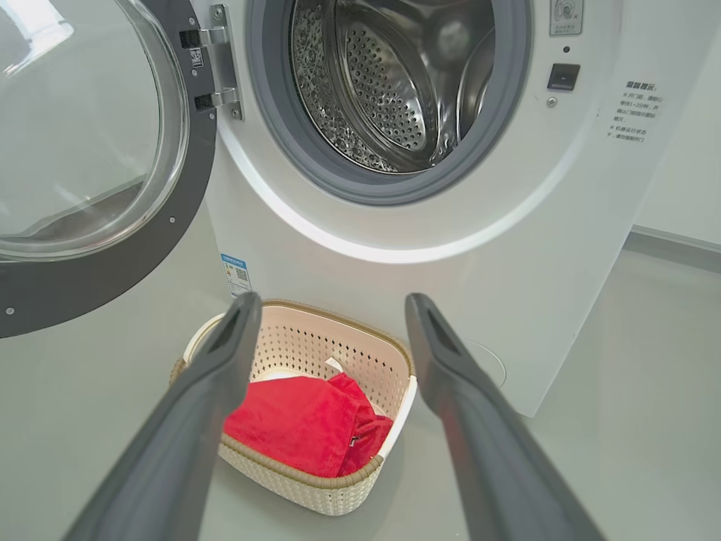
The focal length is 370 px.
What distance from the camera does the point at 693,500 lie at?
1.578 ft

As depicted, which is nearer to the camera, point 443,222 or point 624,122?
point 624,122

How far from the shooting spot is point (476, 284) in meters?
0.448

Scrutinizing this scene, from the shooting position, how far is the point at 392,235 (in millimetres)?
483

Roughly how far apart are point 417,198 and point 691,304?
0.703 meters

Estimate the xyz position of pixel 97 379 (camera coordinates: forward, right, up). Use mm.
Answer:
(568, -440, -184)

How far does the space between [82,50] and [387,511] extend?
1.930ft

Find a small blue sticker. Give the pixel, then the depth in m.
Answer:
(236, 274), 0.655 m

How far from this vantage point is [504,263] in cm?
41.9

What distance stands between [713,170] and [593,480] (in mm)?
666

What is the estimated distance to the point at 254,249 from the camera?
59.2 centimetres

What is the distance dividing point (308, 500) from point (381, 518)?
0.350 feet

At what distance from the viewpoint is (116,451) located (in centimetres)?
47.5

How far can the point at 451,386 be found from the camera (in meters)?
0.077

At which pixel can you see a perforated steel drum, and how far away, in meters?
[393,89], 0.709 meters

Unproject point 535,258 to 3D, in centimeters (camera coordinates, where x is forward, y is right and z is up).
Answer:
(40.1, 17.9, 1.3)

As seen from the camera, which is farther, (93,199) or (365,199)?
(365,199)

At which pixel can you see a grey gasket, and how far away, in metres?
(280, 128), 0.468 metres

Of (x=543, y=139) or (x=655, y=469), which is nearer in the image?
(x=543, y=139)

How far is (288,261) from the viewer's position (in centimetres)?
57.1
